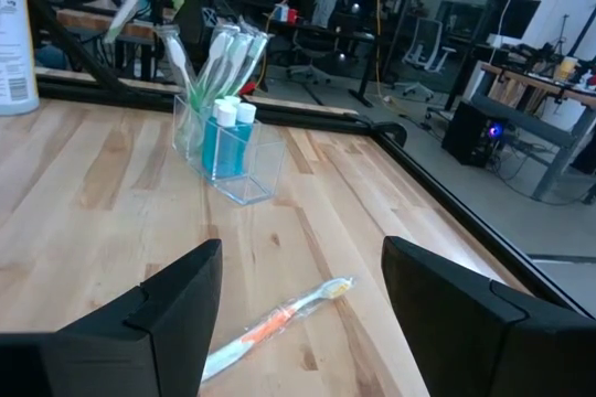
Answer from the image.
If I wanted my jaws lined up with the holder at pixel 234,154, how far would I slide sideways? Reply in plain English. -> Measured sideways from the fingers, the position of the holder is 6.3 cm left.
distance from camera to the holder? Reply in plain English. -> The distance between the lens and the holder is 46.5 cm.
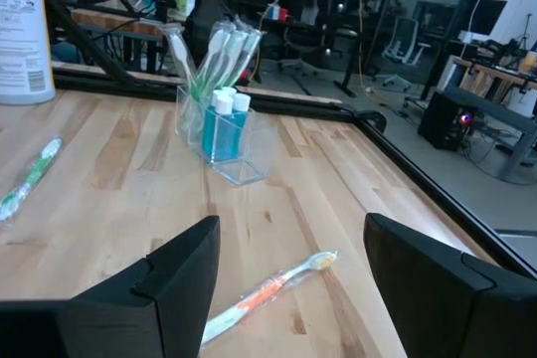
If I wanted my jaws lined up with the holder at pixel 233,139, how far would I slide sideways? Reply in plain English. -> Measured sideways from the fingers, the position of the holder is 6.0 cm left.
distance from camera to the holder? Reply in plain English. -> The distance between the lens and the holder is 46.7 cm.
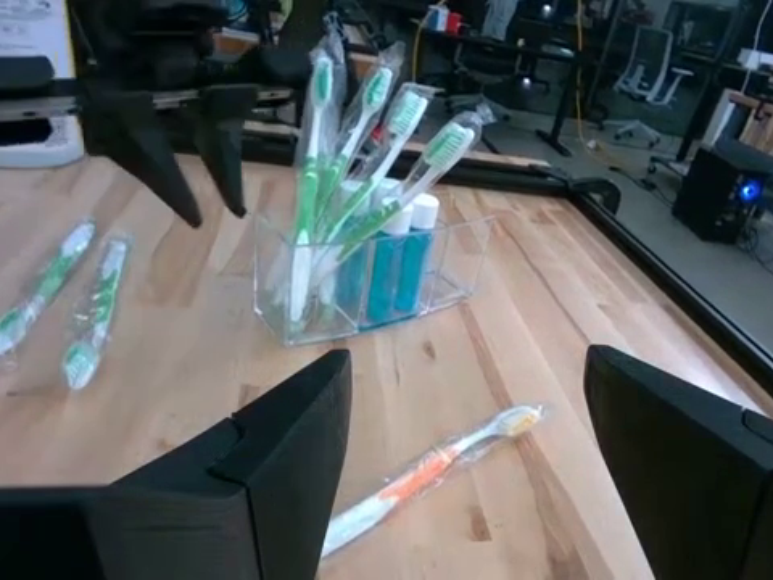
If I wanted my jaws lined up with the holder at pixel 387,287, how far would I slide sideways? Reply in plain English. -> Measured sideways from the fingers, the position of the holder is 4.2 cm left.
distance from camera to the holder? Reply in plain English. -> The distance between the lens and the holder is 39.3 cm.
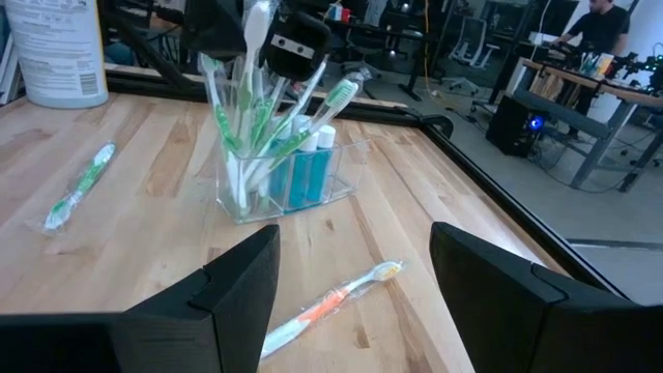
If I wanted my jaws lined up with the green toothbrush at pixel 63,207, how far would I slide sideways? Reply in plain English. -> Measured sideways from the fingers, the position of the green toothbrush at pixel 63,207 is 26.7 cm left.
distance from camera to the green toothbrush at pixel 63,207? Reply in plain English. -> The distance between the lens and the green toothbrush at pixel 63,207 is 32.2 cm.
